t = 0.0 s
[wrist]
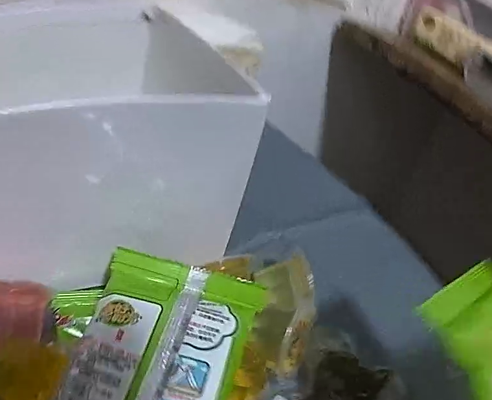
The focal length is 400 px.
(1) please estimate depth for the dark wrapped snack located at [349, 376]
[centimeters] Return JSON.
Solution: {"value_cm": 19.4}
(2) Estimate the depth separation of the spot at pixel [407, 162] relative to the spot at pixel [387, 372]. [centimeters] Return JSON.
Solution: {"value_cm": 88.4}
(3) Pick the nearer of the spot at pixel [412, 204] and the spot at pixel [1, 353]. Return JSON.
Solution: {"value": "spot at pixel [1, 353]"}
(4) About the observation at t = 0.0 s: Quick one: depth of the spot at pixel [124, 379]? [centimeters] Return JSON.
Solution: {"value_cm": 14.2}
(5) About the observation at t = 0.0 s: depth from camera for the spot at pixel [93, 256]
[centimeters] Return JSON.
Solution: {"value_cm": 19.8}
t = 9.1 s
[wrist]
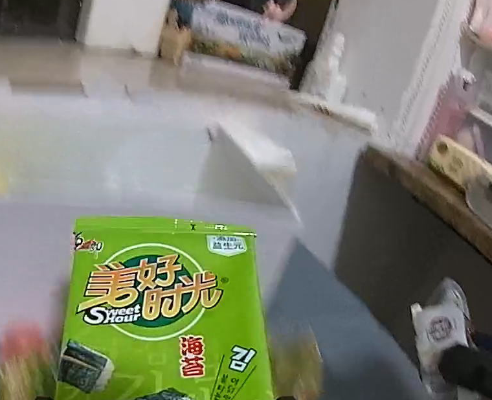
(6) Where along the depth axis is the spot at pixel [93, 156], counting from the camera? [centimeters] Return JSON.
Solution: {"value_cm": 39.6}
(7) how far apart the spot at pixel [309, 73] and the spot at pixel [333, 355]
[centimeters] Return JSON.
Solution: {"value_cm": 71.2}
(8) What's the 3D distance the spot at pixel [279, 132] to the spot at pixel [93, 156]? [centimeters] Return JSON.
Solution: {"value_cm": 32.2}
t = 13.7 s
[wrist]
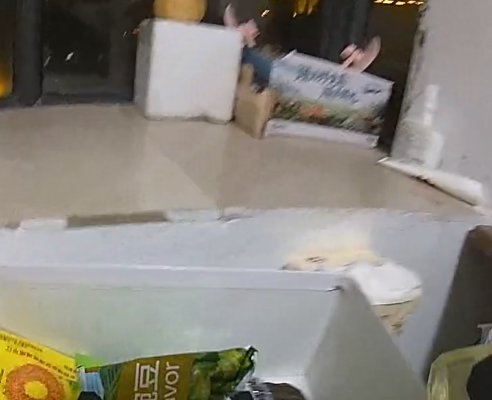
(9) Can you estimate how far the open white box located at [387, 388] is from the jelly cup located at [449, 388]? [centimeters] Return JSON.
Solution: {"value_cm": 14.5}
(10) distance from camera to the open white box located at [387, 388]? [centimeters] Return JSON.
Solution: {"value_cm": 24.6}
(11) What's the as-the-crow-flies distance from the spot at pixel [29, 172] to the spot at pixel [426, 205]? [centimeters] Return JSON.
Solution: {"value_cm": 53.0}
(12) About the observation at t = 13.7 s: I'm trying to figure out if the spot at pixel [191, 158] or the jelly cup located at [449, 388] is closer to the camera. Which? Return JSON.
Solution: {"value": "jelly cup located at [449, 388]"}
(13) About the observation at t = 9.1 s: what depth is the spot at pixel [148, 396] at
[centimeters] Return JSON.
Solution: {"value_cm": 9.8}
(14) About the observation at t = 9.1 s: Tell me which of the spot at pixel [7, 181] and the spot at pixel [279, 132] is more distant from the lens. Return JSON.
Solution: {"value": "spot at pixel [279, 132]"}
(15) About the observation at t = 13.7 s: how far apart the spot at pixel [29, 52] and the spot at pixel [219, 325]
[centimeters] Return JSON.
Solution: {"value_cm": 67.9}
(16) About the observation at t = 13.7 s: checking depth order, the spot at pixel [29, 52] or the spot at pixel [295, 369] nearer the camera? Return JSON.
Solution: {"value": "spot at pixel [295, 369]"}
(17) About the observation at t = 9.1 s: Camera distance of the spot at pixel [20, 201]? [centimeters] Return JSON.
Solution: {"value_cm": 19.0}
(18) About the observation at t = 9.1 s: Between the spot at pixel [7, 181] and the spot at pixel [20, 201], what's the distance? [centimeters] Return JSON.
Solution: {"value_cm": 21.9}
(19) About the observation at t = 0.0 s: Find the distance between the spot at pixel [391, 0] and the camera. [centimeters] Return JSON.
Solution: {"value_cm": 66.5}
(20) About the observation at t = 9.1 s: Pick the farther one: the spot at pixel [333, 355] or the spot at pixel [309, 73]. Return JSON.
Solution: {"value": "spot at pixel [309, 73]"}
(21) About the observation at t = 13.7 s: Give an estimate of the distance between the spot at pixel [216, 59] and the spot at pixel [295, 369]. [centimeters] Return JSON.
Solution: {"value_cm": 54.0}
